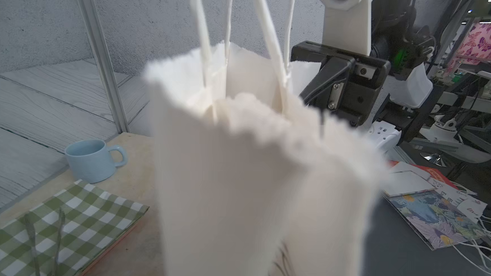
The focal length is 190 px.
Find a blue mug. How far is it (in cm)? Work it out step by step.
Pixel: (93, 165)
Endpoints: (90, 139), (105, 179)
Span in the image = √((105 - 90)² + (179 - 139)²) = 43 px
Physical span ≈ 11.4 cm
Depth = focal length × physical span / span in the image = 190 × 11.4 / 43 = 50.4 cm
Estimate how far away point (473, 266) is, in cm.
47.2
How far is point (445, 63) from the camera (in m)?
0.49
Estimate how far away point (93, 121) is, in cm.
64.5
